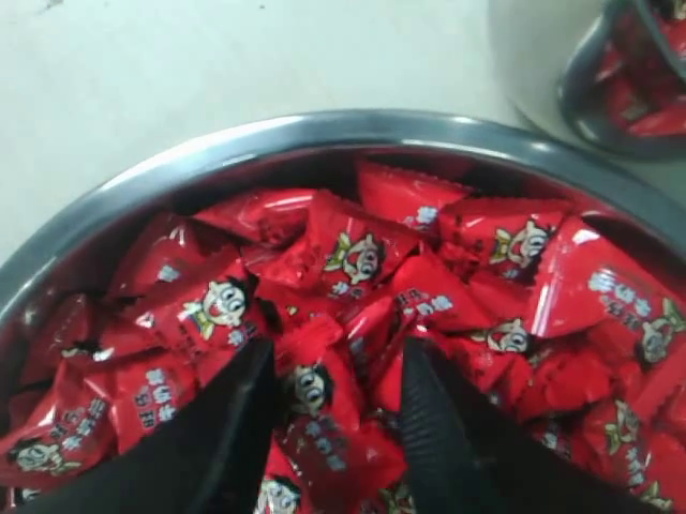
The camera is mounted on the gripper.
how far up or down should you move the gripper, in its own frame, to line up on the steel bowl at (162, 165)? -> Up 45 mm
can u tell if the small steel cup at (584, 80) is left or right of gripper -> Right
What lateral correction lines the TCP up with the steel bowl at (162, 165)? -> Left 39 mm
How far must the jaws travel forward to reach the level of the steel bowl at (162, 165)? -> 13 mm
